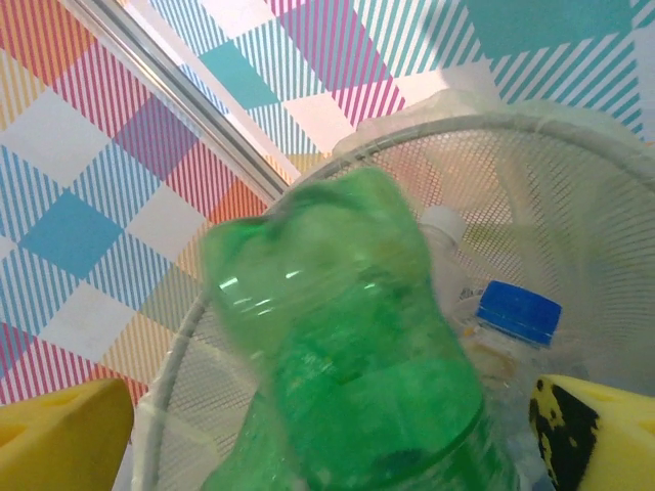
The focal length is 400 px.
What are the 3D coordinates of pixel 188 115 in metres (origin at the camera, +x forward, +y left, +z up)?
(0.590, 0.197, 0.194)

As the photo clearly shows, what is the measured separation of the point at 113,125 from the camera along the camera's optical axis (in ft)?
1.76

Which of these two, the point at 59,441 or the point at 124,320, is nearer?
the point at 59,441

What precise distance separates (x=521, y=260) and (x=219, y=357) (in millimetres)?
203

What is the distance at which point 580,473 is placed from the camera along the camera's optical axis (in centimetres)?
7.6

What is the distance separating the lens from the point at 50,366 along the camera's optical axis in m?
0.53

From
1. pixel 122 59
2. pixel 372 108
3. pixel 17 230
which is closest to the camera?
pixel 372 108

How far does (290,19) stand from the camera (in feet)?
1.19

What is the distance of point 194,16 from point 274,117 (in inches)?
5.72

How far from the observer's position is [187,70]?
54.4cm

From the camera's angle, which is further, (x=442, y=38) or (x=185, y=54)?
(x=185, y=54)

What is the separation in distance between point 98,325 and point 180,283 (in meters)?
0.13

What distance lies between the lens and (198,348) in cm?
25.6

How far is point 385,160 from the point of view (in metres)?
0.25

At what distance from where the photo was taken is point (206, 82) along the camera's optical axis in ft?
1.78

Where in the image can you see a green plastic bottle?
(348, 358)

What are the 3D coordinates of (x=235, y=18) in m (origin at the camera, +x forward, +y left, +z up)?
(0.401, 0.087, 0.229)

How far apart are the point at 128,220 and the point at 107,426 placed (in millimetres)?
541
